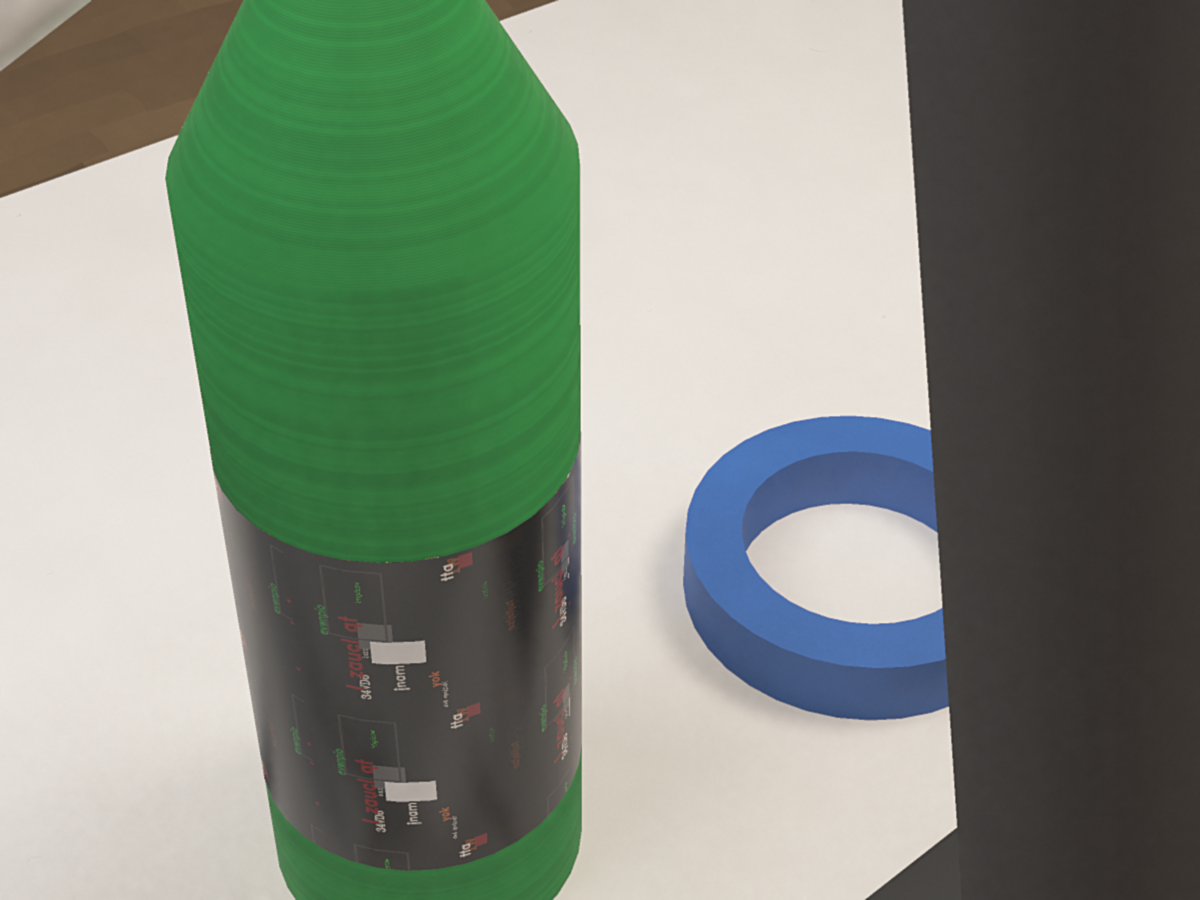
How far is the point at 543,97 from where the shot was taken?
1.447 feet

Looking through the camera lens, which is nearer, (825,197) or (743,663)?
(743,663)

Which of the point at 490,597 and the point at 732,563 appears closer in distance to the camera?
the point at 490,597

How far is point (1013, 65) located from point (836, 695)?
1.458ft

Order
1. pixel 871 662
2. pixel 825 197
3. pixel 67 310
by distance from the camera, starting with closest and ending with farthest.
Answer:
pixel 871 662, pixel 67 310, pixel 825 197

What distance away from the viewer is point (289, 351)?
430 millimetres

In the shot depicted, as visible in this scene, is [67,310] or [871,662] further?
[67,310]

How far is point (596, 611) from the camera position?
0.67m

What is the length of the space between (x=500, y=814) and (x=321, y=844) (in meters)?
0.05

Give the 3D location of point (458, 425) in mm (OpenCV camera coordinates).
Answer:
(-30, -5, 446)

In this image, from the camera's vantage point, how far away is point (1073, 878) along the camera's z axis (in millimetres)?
272

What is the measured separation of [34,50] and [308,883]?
2118mm

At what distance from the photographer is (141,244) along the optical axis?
0.81 m

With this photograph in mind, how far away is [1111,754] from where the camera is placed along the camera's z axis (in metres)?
0.26

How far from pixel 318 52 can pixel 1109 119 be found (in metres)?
0.23

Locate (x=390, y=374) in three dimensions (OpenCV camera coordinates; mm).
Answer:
(-43, -15, 432)

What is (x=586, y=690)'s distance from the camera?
25.38 inches

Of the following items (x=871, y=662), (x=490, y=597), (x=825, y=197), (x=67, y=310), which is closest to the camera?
(x=490, y=597)

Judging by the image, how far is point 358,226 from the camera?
1.354 feet

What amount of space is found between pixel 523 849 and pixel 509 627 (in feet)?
0.29

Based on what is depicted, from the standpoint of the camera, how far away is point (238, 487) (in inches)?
18.65

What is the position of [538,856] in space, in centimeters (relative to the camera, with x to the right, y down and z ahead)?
(-1.7, 11.0, 56.7)

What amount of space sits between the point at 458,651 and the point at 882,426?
0.25m
